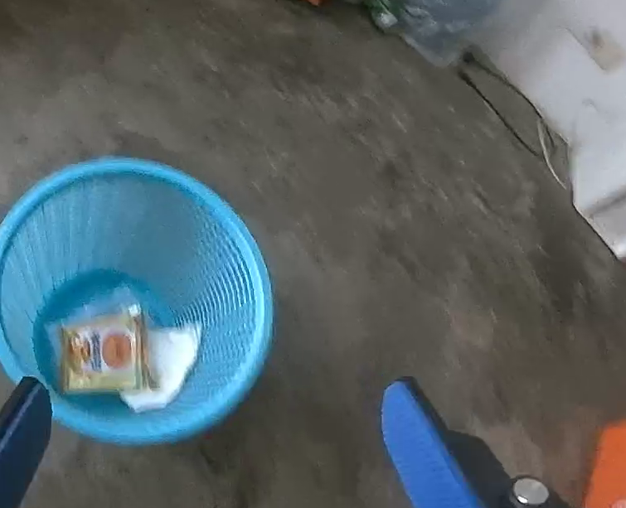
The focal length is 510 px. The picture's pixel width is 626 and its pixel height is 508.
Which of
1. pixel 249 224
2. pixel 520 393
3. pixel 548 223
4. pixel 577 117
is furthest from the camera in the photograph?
pixel 577 117

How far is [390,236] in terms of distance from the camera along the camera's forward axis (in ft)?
2.83

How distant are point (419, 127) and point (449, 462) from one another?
1.00 metres

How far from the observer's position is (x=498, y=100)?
49.43 inches

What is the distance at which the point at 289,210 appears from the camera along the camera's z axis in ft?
2.55

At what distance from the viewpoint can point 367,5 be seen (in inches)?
43.00

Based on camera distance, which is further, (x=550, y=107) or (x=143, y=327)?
(x=550, y=107)

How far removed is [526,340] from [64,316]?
2.756 ft

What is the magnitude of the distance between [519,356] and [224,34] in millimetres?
817

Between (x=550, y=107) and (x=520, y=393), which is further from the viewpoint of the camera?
(x=550, y=107)

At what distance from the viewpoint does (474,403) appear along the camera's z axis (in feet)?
2.73

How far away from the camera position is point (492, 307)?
3.079 feet

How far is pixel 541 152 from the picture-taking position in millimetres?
1275

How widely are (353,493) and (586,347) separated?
0.73 metres

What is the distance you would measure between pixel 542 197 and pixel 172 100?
91.1 centimetres

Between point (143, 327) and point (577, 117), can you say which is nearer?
point (143, 327)

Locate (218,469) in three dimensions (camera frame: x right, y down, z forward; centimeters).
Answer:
(-10.8, 26.6, 58.4)

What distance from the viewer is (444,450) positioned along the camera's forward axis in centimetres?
9.0

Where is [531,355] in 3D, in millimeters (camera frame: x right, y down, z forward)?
(445, 198, 954)

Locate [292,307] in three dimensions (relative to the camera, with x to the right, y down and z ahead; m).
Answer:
(-0.028, 0.074, 0.719)

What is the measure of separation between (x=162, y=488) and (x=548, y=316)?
85.4cm

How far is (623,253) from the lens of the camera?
129.8 centimetres

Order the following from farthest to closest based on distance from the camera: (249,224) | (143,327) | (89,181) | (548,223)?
(548,223) > (249,224) > (143,327) > (89,181)
